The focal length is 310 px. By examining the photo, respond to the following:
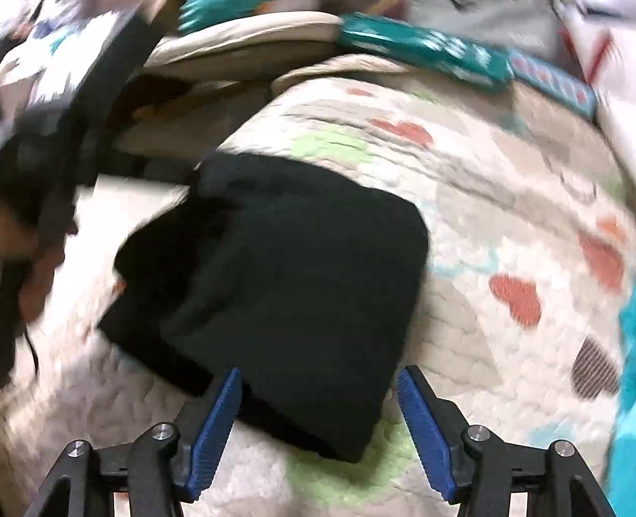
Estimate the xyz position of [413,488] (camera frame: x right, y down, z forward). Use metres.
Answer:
(0.056, 0.132, 0.139)

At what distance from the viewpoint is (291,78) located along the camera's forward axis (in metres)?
0.49

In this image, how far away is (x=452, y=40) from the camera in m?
0.43

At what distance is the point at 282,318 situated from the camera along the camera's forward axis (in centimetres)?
15.1

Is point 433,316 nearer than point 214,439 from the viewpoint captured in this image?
No

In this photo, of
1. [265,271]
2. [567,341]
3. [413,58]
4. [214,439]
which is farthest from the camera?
[413,58]

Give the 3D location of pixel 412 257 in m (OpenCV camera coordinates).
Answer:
(0.054, -0.001, 0.174)

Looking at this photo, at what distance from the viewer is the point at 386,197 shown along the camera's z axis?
19.4 centimetres

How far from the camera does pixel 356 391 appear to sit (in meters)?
0.14

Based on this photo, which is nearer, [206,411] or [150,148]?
[206,411]

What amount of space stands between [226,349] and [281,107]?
0.36 metres

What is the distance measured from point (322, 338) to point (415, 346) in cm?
8.9

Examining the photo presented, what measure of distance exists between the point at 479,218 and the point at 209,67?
1.857 ft

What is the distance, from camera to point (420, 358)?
0.644 ft

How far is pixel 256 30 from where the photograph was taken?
444mm

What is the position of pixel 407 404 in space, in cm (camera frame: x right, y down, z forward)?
(3.2, 5.1, 9.8)

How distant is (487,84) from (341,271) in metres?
0.48

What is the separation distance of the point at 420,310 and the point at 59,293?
0.34 meters

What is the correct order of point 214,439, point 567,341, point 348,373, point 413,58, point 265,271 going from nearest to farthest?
point 214,439 < point 348,373 < point 265,271 < point 567,341 < point 413,58

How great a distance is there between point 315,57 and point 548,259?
0.51 meters

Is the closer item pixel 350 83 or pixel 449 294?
pixel 449 294

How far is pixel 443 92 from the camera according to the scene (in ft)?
1.53

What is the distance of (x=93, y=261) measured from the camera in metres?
0.27
